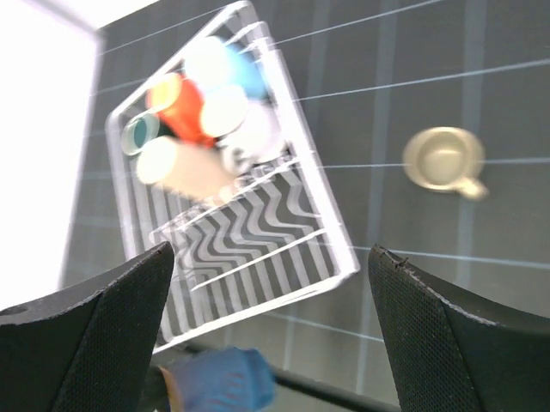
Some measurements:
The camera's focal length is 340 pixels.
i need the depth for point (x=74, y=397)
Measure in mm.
It's 76 millimetres away.
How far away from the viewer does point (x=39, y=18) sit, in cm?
About 80.3 centimetres from the camera.
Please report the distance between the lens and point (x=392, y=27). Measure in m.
About 0.454 metres from the camera.
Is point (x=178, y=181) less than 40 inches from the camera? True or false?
true
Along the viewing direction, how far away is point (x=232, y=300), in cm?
Looks like 53.3 centimetres.
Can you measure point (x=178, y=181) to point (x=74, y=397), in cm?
Somewhere around 38.2 centimetres.
